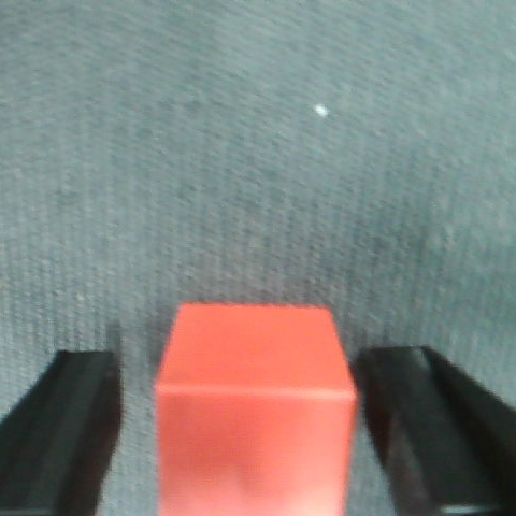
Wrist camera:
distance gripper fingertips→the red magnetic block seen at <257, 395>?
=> 0.032 m away.
